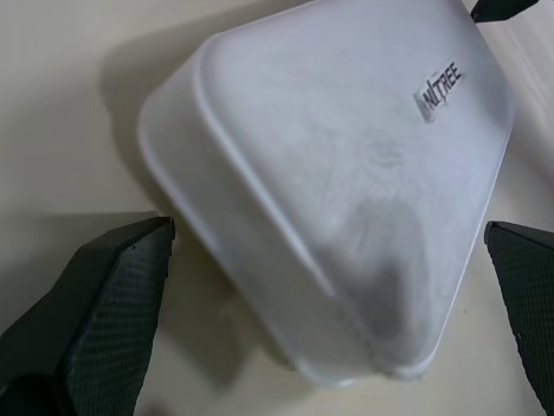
Pixel (458,273) and pixel (23,225): which one is nearer to the camera? Pixel (23,225)
Please determine whether pixel (105,55) is closer to the camera than pixel (126,396). True or false? False
What depth would a depth sensor at the camera report for pixel (155,305) in cm? 8.4 cm
How far from the camera would you say pixel (30,181) is in cm? 8.8 cm
Give me the direct distance from pixel (126,396) to pixel (189,295). (in cm) 2.7 cm
Quick one: depth of pixel (189,295) in cm? 9.9 cm
